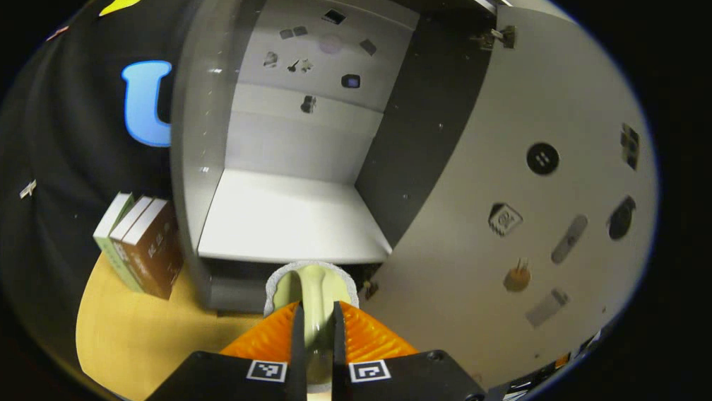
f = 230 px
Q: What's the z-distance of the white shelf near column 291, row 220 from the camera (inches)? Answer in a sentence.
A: That's 16.9 inches.
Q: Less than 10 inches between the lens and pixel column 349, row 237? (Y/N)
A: N
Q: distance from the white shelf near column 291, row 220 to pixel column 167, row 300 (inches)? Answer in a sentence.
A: I get 17.2 inches.
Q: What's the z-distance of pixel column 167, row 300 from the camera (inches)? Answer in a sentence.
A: It's about 14.8 inches away.
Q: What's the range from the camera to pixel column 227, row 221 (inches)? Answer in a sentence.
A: The camera is 14.0 inches from pixel column 227, row 221.
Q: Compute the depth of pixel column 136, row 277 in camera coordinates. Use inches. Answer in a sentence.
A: It's roughly 12.3 inches from the lens.
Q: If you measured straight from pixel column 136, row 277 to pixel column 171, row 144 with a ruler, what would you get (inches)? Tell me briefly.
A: Close to 17.2 inches.
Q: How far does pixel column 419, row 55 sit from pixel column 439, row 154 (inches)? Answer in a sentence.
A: My estimate is 11.1 inches.
